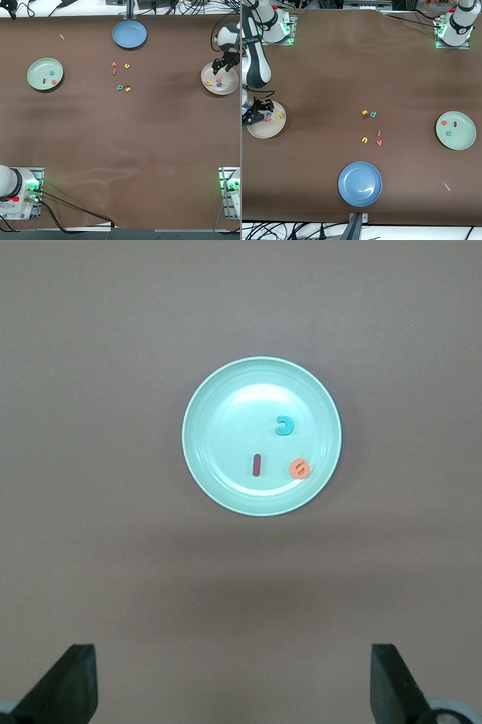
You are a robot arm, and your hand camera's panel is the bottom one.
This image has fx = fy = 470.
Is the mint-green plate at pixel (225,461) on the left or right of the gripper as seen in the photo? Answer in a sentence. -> In this image, the mint-green plate at pixel (225,461) sits on the gripper's left.
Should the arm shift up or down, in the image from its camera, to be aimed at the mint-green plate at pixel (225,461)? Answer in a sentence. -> In the wrist camera frame, the gripper points at the mint-green plate at pixel (225,461) by going up.
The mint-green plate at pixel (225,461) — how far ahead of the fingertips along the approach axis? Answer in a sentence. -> The approach depth from the fingertips to the mint-green plate at pixel (225,461) is about 0.441 m.
